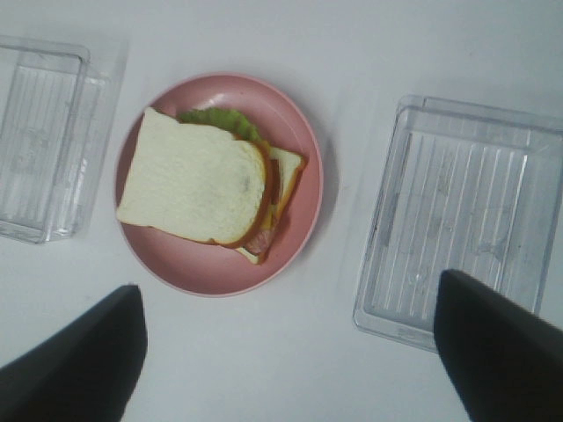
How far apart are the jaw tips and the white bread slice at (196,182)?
Distance from the claw tips to the white bread slice at (196,182) is estimated at 27.8 cm.
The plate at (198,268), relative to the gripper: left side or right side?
With the gripper as reference, the plate at (198,268) sits to the left.
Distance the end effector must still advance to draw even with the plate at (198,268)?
In the gripper's forward direction, the gap from the tips to the plate at (198,268) measures 27.4 cm.
